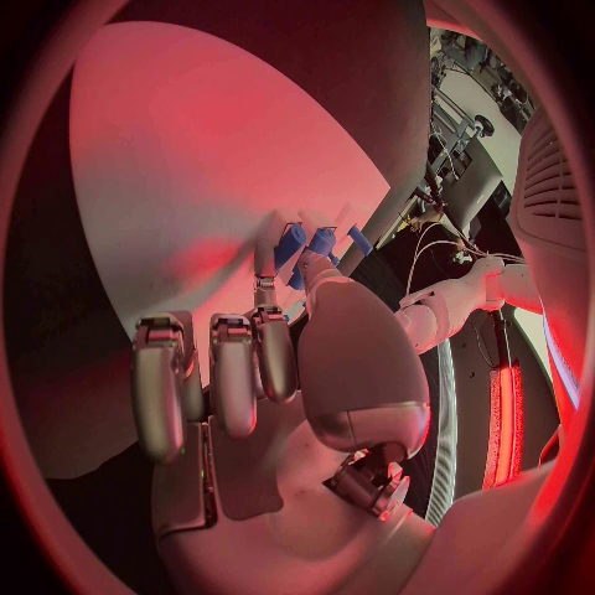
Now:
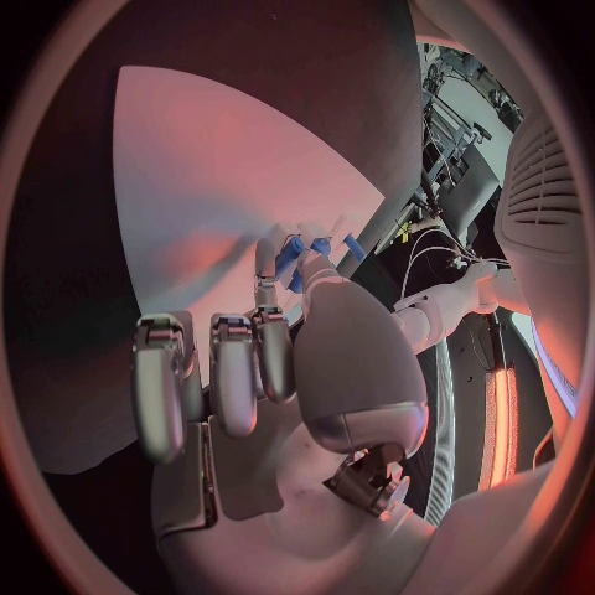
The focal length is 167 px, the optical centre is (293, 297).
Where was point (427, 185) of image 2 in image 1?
[430, 177]
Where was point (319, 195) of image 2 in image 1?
[323, 178]
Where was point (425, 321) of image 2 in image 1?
[433, 318]
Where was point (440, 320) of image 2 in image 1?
[447, 317]
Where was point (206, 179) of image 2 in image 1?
[186, 153]
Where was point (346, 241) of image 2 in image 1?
[351, 232]
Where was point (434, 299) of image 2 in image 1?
[441, 295]
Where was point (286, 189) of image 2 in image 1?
[286, 168]
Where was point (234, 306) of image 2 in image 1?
[234, 307]
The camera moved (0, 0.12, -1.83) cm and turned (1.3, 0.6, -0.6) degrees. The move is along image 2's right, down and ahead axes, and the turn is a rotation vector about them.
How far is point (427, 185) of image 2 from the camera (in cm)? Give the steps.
In image 1: (430, 177)
Lens distortion: too large to triangulate
Depth by eye ≈ 53.7 cm
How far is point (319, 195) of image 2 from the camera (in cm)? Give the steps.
In image 1: (323, 178)
Lens distortion: too large to triangulate
Depth by eye ≈ 14.3 cm
